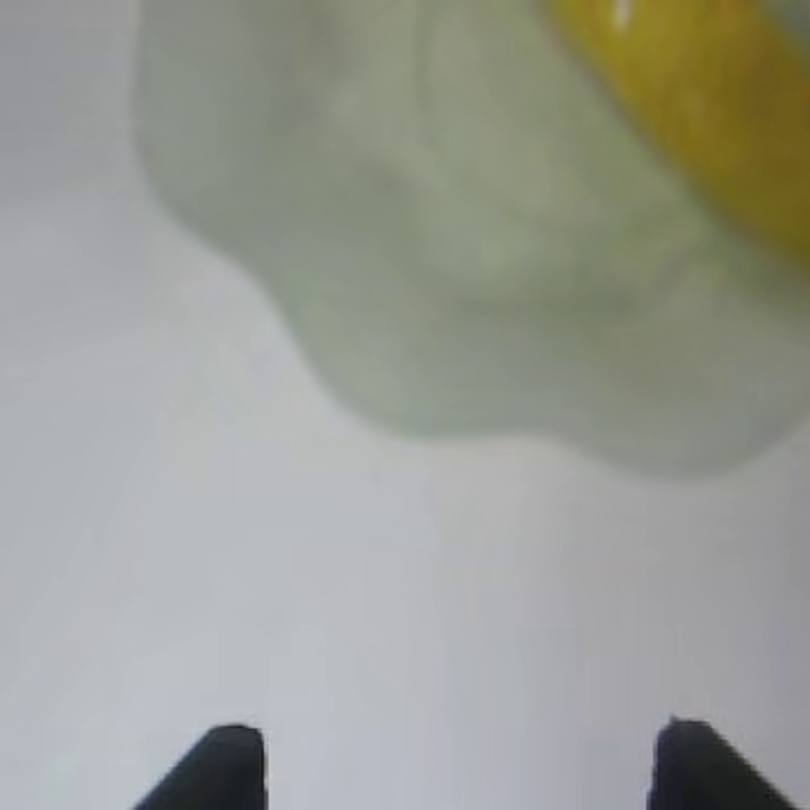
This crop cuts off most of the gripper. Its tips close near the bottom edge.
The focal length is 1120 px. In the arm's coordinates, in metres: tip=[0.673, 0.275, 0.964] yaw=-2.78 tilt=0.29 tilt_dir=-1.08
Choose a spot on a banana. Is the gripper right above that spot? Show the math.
Banana: pixel (781, 135)
Spot straight below the gripper: (476, 570)
Gap right in the image ~ 0.067 m
Gap up in the image ~ 0.104 m
Image right, in the arm's axes = (cos(yaw), sin(yaw)) = (cos(-2.78), sin(-2.78)) = (-0.935, -0.354)
Image up, in the arm's axes = (-sin(yaw), cos(yaw)) = (0.354, -0.935)
Move = gap right * image right + gap up * image up = 0.067 * (-0.935, -0.354) + 0.104 * (0.354, -0.935) = (-0.026, -0.121) m
Goal = tip + move = (0.673, 0.275) + (-0.026, -0.121) = (0.647, 0.154) m
Distance to move = sqrt((-0.026)**2 + (-0.121)**2) = 0.124 m
Lined up (within 0.02 m)? 0.124 >= 0.02, so no
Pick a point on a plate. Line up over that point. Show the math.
Plate: pixel (392, 274)
Spot straight below the gripper: (476, 570)
Gap right in the image ~ -0.023 m
Gap up in the image ~ 0.078 m
Image right, in the arm's axes = (cos(yaw), sin(yaw)) = (cos(-2.78), sin(-2.78)) = (-0.935, -0.354)
Image up, in the arm's axes = (-sin(yaw), cos(yaw)) = (0.354, -0.935)
Move = gap right * image right + gap up * image up = -0.023 * (-0.935, -0.354) + 0.078 * (0.354, -0.935) = (0.049, -0.065) m
Goal = tip + move = (0.673, 0.275) + (0.049, -0.065) = (0.722, 0.210) m
Distance to move = sqrt(0.049**2 + (-0.065)**2) = 0.081 m
Lined up to begin with (within 0.02 m)? 0.081 >= 0.02, so no
